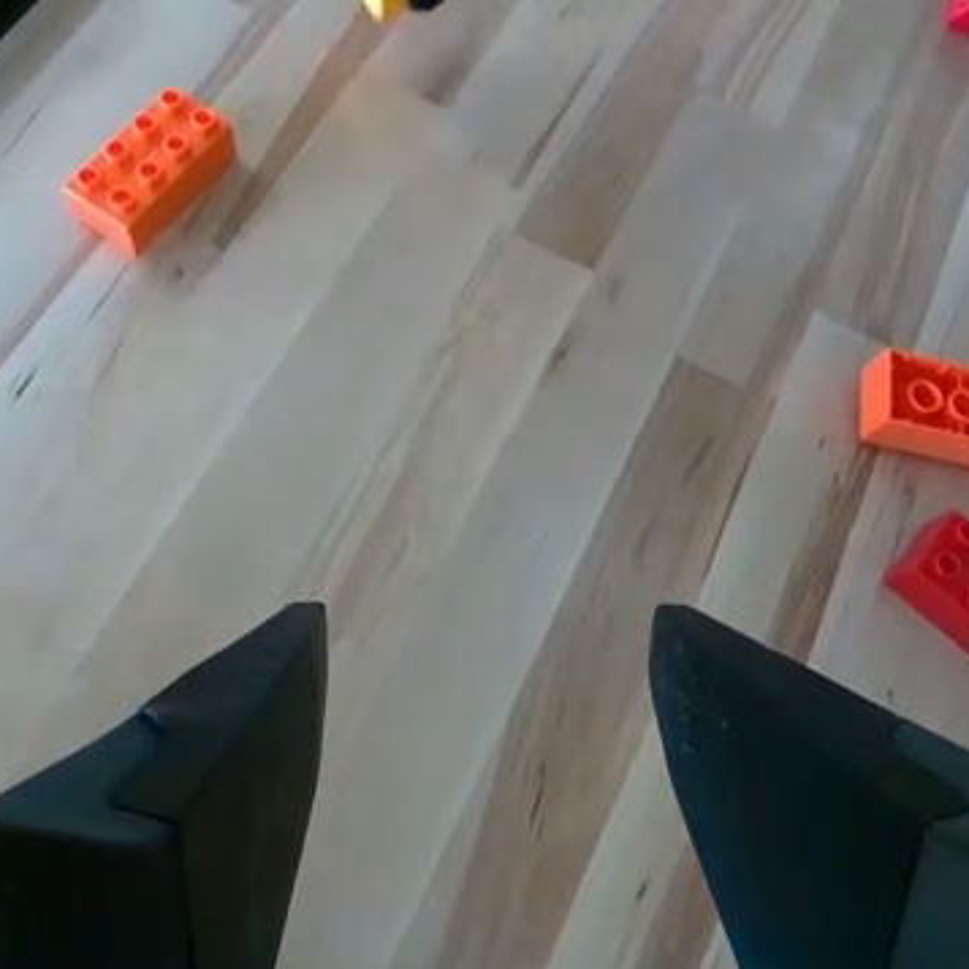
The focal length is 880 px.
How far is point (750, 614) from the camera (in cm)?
31.7
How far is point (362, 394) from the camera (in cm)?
33.5
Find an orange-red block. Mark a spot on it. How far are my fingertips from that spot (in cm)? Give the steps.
Where the fingertips would meet: at (505, 650), depth ≈ 11.0 cm
Orange-red block: at (964, 416), depth ≈ 33.0 cm
Forward = object depth − fingertip depth = 33.0 − 11.0 = 22.0 cm
Right of the fingertips ≈ 19.4 cm
Down from the fingertips ≈ -4.9 cm
Distance = √(forward² + right² + down²) = √(22.0² + 19.4² + (-4.9)²) = 29.7 cm
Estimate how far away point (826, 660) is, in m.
0.31
